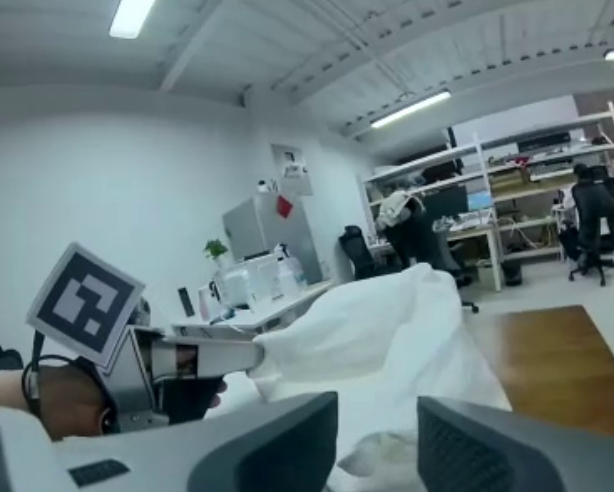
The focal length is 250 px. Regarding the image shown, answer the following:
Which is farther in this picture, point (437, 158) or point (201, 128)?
point (437, 158)

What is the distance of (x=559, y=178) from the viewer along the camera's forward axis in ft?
6.697

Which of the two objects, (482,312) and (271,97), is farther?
(271,97)

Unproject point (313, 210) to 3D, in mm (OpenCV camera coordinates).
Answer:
(69, -407, 2891)

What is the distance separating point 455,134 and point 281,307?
5.552 metres

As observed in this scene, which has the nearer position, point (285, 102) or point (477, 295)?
point (477, 295)

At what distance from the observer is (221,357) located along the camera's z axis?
0.199m

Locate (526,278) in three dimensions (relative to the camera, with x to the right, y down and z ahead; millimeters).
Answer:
(2425, 312, 2100)

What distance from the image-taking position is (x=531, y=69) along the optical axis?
2156mm

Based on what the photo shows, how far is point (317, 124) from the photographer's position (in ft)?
11.853

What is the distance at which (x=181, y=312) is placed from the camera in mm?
1881

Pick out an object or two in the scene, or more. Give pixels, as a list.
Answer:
- cloth (383, 337)

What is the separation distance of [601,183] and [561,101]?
3975 mm

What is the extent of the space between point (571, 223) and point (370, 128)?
322.1cm

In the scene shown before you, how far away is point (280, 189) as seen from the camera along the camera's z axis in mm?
2599

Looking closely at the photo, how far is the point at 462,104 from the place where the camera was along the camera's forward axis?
3.194 meters

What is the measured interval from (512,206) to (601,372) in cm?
371.0

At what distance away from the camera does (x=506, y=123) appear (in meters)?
3.919
